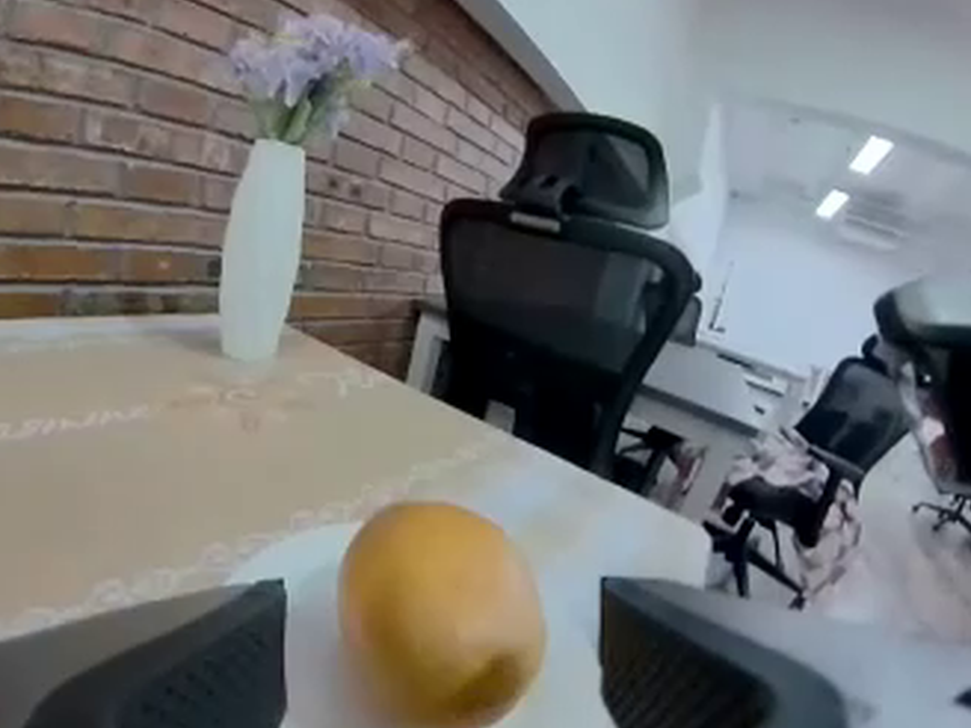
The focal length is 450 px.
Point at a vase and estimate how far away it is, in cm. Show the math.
Pixel: (267, 202)
Edge pixels: (223, 246), (297, 255)
Size in the image = sqrt((297 - 223)^2 + (255 - 246)^2) = 75 px
Real size: about 7.0 cm
Distance = focal length * real size / size in the image = 450 * 7.0 / 75 = 42.0 cm
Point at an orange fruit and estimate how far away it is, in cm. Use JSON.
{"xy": [445, 649], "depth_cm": 9.9}
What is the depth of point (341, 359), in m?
0.51
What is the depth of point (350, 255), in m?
0.91
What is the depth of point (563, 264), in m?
0.74
